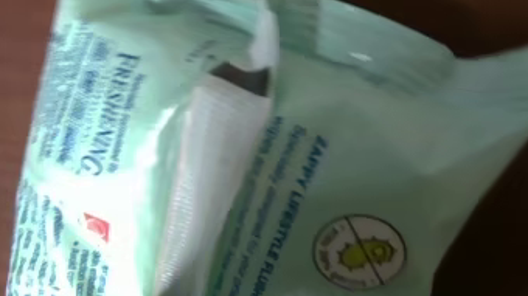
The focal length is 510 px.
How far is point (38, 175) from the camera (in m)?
0.090
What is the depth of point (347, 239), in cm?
7.8
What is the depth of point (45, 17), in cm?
10.7
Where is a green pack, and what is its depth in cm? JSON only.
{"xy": [274, 144], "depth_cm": 7.6}
